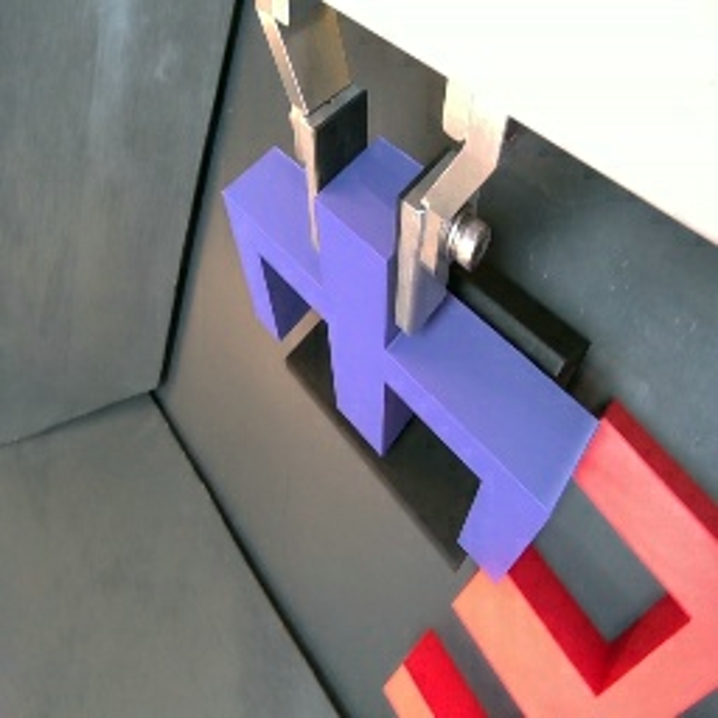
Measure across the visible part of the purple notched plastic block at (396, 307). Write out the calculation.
Real size: about 15.5 cm
Edge pixels: (265, 159), (560, 493)
Apparent size = sqrt((560 - 265)^2 + (493 - 159)^2) = 446 px
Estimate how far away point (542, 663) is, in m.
0.176
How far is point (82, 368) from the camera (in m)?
0.381
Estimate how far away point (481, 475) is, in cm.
14.3
